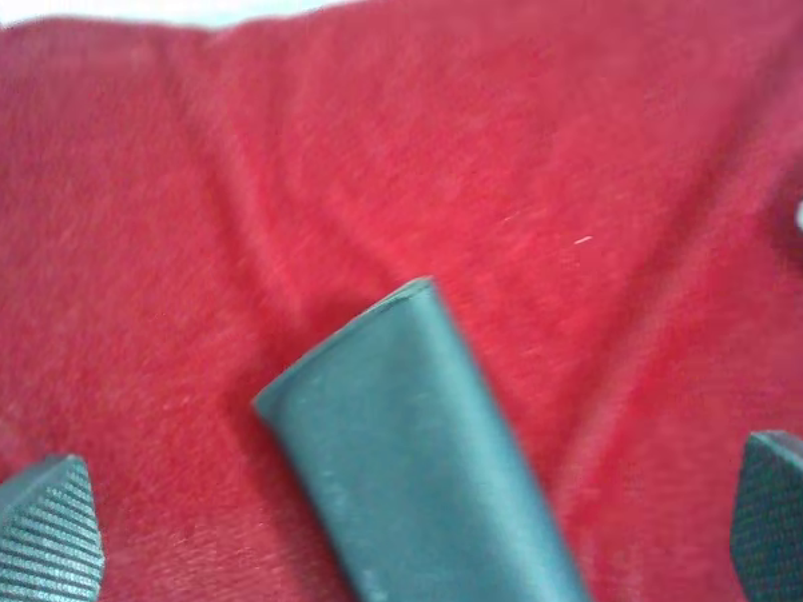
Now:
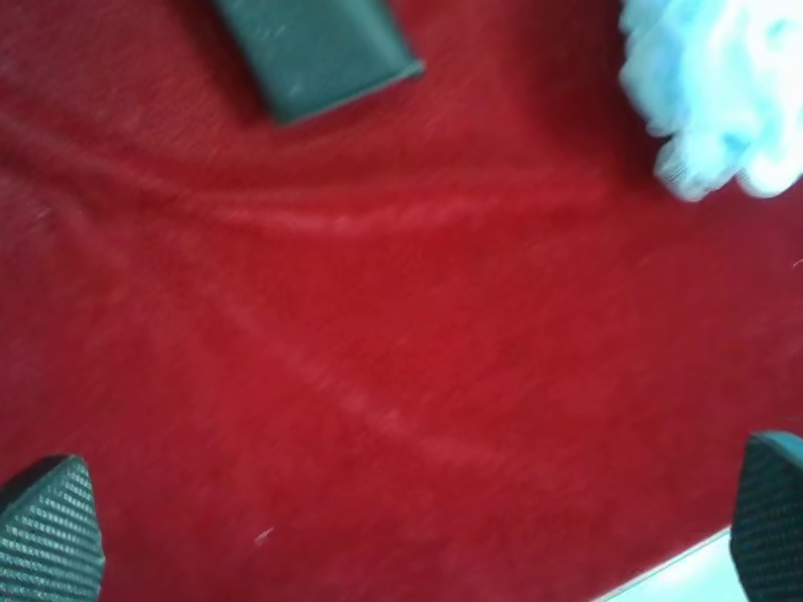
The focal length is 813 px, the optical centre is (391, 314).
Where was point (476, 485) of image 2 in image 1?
out of view
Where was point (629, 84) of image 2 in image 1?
out of view
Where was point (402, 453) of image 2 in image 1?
out of view
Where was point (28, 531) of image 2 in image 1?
on the gripper
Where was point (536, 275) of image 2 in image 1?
out of view
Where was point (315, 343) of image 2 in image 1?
out of view
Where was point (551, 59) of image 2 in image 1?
out of view
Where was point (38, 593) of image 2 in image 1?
on the gripper
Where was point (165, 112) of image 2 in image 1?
out of view
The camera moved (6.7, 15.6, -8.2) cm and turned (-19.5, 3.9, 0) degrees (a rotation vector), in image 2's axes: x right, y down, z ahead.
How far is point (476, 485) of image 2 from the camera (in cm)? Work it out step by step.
Match in image 1: out of view, so can't triangulate
Depth by eye ≈ 40.0 cm
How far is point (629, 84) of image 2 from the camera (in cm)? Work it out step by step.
Match in image 1: out of view, so can't triangulate
Depth by eye ≈ 41.4 cm
